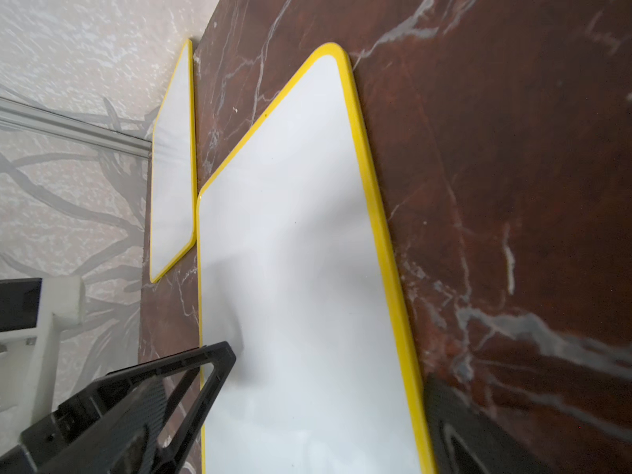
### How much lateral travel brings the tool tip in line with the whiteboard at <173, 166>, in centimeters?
My estimate is 17.7 centimeters to the left.

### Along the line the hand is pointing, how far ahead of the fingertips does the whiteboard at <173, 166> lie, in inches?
Roughly 12.9 inches.

